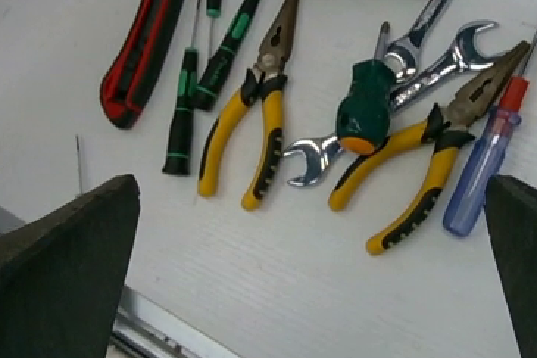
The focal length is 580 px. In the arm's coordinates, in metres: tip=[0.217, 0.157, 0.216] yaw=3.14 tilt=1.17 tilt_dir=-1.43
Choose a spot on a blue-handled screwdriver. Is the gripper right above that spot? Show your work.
Blue-handled screwdriver: pixel (487, 156)
Where the gripper would land: (435, 244)
Error right in the picture ≈ 0.037 m
Error up in the picture ≈ 0.048 m
Picture right, in the arm's axes = (cos(yaw), sin(yaw)) = (cos(3.14), sin(3.14)) = (-1.000, 0.002)
Picture up, in the arm's axes = (-sin(yaw), cos(yaw)) = (-0.002, -1.000)
Move = error right × picture right + error up × picture up = 0.037 × (-1.000, 0.002) + 0.048 × (-0.002, -1.000) = (-0.037, -0.048) m
Target = tip + move = (0.217, 0.157) + (-0.037, -0.048) = (0.180, 0.109) m
Length of the move = √((-0.037)² + (-0.048)²) = 0.061 m
Lined up (within 0.02 m)? 0.061 ≥ 0.02, so no
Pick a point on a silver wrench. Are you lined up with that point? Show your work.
Silver wrench: pixel (461, 59)
Where the gripper would land: (435, 244)
Error right in the picture ≈ 0.026 m
Error up in the picture ≈ 0.115 m
Picture right, in the arm's axes = (cos(yaw), sin(yaw)) = (cos(3.14), sin(3.14)) = (-1.000, 0.002)
Picture up, in the arm's axes = (-sin(yaw), cos(yaw)) = (-0.002, -1.000)
Move = error right × picture right + error up × picture up = 0.026 × (-1.000, 0.002) + 0.115 × (-0.002, -1.000) = (-0.026, -0.115) m
Target = tip + move = (0.217, 0.157) + (-0.026, -0.115) = (0.191, 0.042) m
Length of the move = √((-0.026)² + (-0.115)²) = 0.118 m
Lined up (within 0.02 m)? 0.118 ≥ 0.02, so no
